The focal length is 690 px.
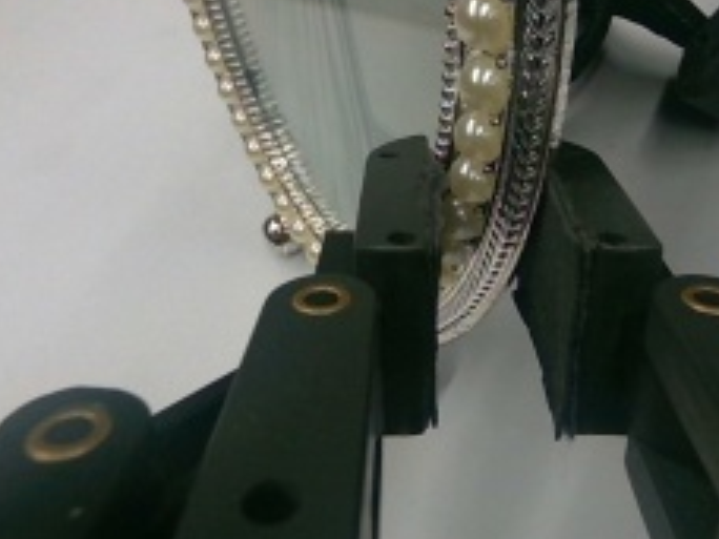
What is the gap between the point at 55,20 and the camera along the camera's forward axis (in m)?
0.324

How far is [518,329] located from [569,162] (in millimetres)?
65

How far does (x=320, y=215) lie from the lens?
16.5 cm

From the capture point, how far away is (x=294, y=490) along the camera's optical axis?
0.055 metres

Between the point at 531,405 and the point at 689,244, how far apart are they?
52mm

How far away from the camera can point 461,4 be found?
86mm

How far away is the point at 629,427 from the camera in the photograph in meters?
0.087

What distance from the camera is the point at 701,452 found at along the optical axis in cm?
6.1

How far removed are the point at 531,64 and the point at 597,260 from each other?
2.6cm

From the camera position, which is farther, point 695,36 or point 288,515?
point 695,36

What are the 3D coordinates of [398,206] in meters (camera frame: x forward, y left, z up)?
(0.091, -0.005, 0.008)

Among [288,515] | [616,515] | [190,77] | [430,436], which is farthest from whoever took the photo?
[190,77]

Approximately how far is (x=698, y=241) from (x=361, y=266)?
10.3cm

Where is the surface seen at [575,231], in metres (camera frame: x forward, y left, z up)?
(0.082, -0.027, 0.005)

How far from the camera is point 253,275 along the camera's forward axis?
19.7cm

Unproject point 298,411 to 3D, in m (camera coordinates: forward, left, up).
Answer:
(0.063, 0.005, -0.013)

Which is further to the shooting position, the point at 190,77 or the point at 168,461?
the point at 190,77

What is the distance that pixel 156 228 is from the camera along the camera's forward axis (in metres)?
0.223

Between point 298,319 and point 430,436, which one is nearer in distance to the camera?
point 298,319

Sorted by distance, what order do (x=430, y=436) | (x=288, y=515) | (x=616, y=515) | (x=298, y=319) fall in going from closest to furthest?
(x=288, y=515)
(x=298, y=319)
(x=616, y=515)
(x=430, y=436)

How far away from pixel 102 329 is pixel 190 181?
5.4cm

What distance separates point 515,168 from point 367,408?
0.043 meters

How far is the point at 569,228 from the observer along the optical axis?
83 millimetres
